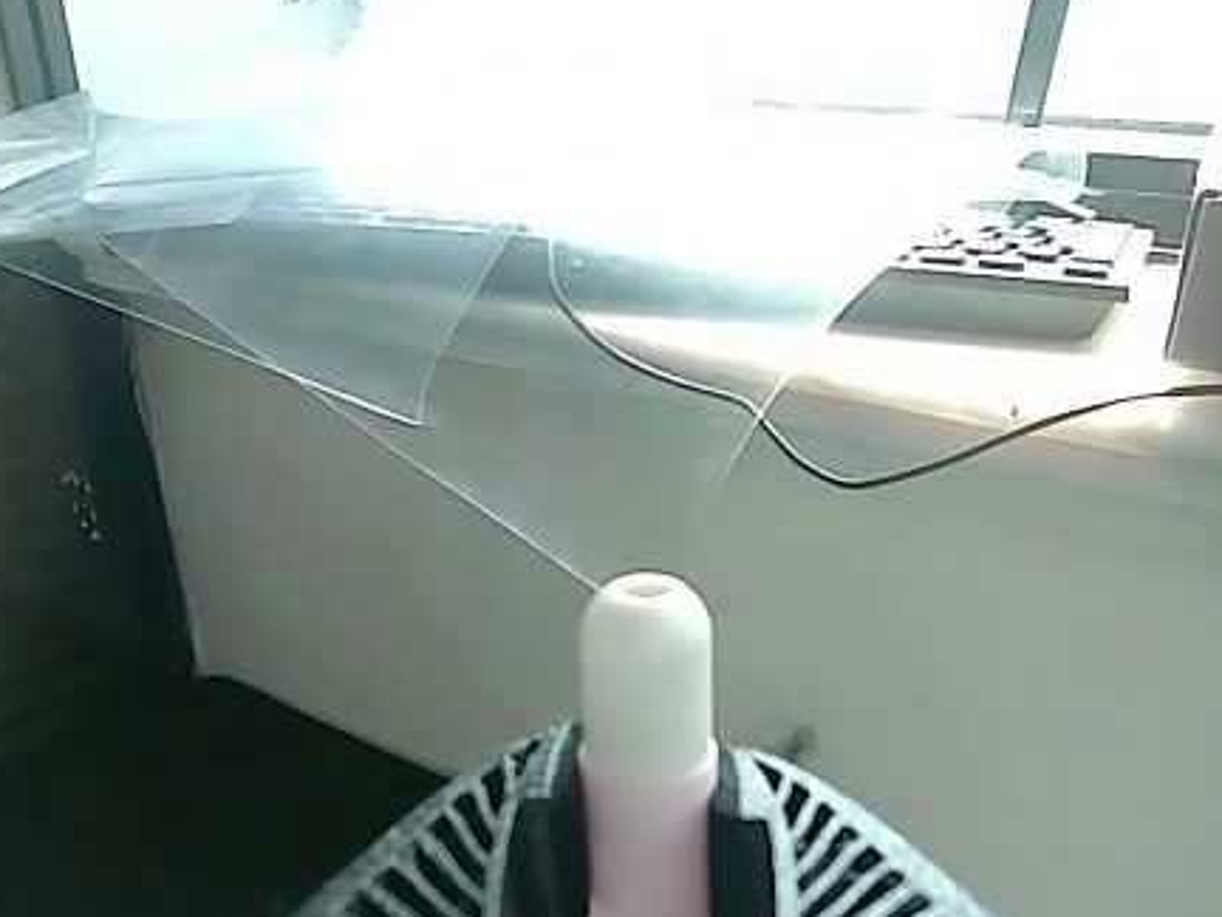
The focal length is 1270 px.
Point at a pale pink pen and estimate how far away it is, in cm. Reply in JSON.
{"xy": [654, 915], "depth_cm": 13.6}
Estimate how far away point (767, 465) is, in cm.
49.4
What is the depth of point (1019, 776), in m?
0.492
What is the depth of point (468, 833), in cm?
11.6
